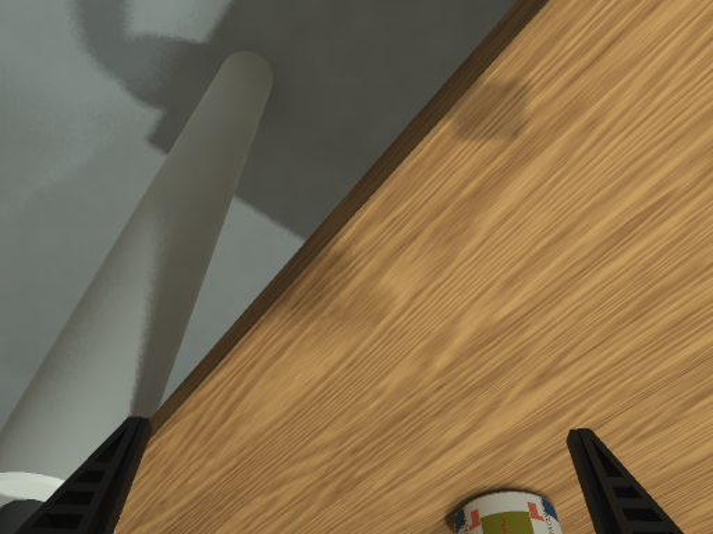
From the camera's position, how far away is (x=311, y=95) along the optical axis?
102.6 cm

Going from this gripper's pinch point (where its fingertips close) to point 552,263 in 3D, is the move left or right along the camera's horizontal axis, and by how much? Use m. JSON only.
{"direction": "right", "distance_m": 0.087}

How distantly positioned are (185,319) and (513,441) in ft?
0.97

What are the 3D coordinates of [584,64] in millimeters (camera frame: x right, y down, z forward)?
(82, -73, 207)

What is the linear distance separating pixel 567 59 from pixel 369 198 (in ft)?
0.30

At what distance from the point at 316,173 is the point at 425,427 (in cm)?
84.3

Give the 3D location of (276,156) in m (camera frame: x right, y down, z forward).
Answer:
(-0.152, -0.210, 1.097)

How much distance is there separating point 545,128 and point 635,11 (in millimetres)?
48

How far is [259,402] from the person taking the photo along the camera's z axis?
31.7 cm

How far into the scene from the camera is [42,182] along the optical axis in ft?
3.71

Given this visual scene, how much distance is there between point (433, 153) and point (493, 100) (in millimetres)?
30

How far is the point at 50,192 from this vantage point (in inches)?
45.07

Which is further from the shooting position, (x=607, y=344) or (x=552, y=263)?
(x=607, y=344)

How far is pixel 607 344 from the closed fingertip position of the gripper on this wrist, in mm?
200

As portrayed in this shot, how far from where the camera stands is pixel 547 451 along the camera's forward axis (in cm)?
34.2

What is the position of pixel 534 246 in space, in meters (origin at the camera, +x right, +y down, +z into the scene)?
(0.078, -0.009, 0.254)

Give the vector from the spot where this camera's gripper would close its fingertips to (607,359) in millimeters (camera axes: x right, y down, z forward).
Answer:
(128, 10, 162)

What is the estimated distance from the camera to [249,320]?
0.30 metres

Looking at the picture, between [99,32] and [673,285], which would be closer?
[673,285]

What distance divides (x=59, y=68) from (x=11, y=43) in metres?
0.08

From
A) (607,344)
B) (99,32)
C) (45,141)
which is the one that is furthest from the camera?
(45,141)

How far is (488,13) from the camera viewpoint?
37.15 inches

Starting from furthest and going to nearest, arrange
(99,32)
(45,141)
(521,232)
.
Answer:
1. (45,141)
2. (99,32)
3. (521,232)

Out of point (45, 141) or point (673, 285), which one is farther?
point (45, 141)

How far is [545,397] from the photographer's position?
31.3cm

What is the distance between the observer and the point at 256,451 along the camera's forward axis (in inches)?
13.48
